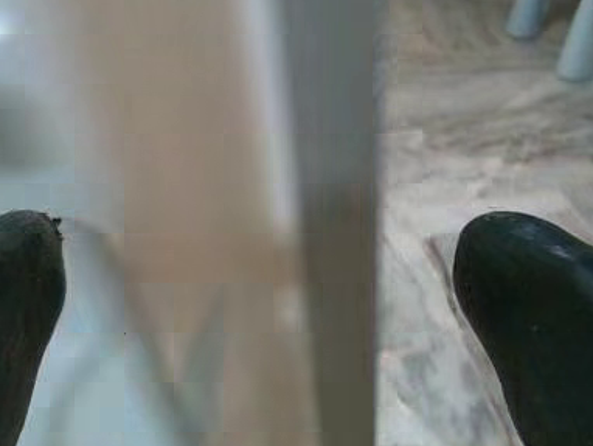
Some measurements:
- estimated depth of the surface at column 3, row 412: 7 cm
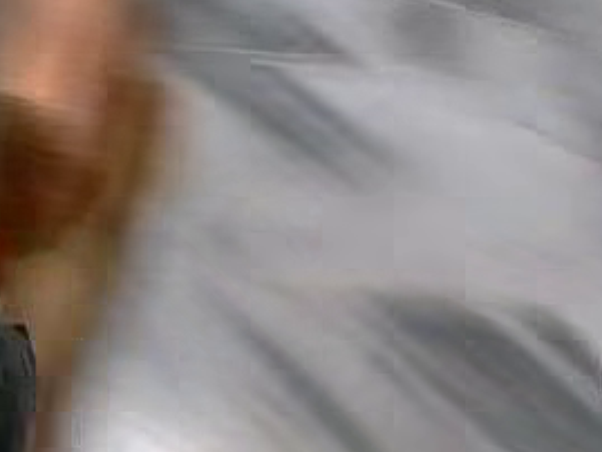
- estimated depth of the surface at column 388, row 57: 109 cm
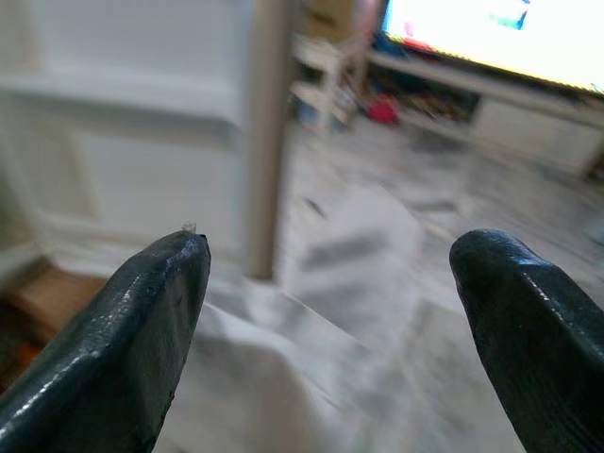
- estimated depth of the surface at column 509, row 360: 8 cm
